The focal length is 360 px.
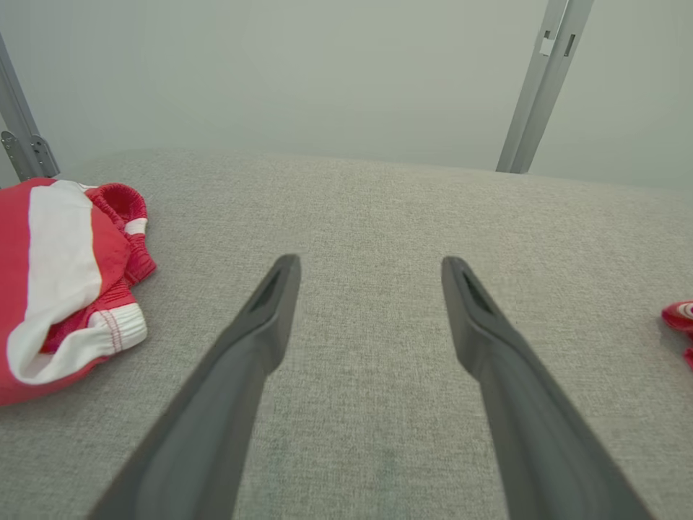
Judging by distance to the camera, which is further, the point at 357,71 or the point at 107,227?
the point at 357,71

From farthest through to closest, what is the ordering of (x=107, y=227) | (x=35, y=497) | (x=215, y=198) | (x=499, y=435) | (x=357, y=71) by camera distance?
(x=357, y=71) → (x=215, y=198) → (x=107, y=227) → (x=35, y=497) → (x=499, y=435)

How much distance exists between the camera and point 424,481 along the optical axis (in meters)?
0.153

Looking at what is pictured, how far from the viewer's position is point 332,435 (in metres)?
0.164

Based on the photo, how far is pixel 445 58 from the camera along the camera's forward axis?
59.6cm

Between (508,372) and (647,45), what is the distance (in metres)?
0.794

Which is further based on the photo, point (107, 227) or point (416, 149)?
point (416, 149)

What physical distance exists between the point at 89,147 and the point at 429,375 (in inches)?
34.16

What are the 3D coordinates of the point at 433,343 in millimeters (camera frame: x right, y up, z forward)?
(50, -48, 203)

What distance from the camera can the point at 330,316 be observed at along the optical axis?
0.702ft

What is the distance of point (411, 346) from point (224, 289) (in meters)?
0.122

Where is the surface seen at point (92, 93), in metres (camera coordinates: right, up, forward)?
(-0.494, 0.324, 0.669)

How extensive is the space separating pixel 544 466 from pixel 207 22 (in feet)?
2.421

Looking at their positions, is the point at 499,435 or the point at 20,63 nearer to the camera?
the point at 499,435

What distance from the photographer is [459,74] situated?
61.1cm

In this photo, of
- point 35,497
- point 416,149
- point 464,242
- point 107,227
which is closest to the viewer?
point 35,497

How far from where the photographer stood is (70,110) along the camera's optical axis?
0.692 m

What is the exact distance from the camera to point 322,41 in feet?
1.941

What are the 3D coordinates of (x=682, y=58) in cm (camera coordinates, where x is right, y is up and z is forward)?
(59.1, 35.4, 56.6)

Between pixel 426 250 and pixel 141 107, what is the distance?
68.7cm

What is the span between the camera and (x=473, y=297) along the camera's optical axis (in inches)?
3.51

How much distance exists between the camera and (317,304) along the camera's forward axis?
8.68 inches

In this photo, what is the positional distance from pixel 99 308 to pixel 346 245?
0.513 ft
